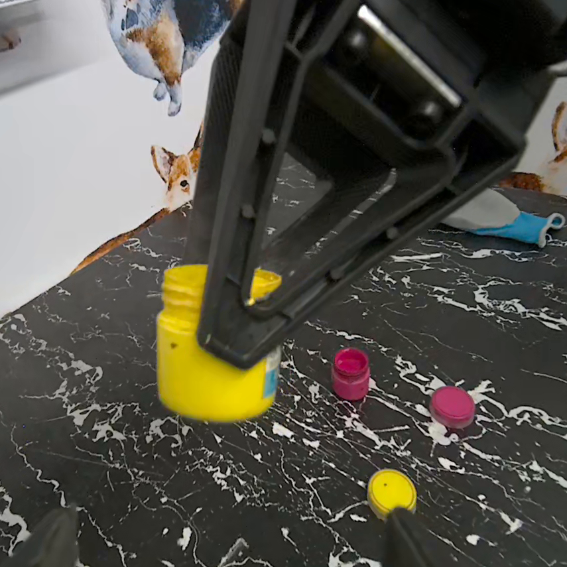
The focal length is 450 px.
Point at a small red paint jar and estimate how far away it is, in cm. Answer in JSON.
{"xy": [349, 371], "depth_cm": 40.3}
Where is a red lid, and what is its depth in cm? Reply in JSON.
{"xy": [451, 402], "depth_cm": 37.4}
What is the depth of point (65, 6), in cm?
60.4
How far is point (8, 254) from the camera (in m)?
0.63
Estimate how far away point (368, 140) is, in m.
0.10
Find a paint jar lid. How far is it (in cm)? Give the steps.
Position in the image: (389, 491)
Edge pixels: (368, 498), (414, 485)
Apparent size = √((414 - 368)² + (498 - 485)²) = 48 px
Real size ≈ 3.5 cm
Distance = focal length × real size / apparent size = 450 × 3.5 / 48 = 32.8 cm
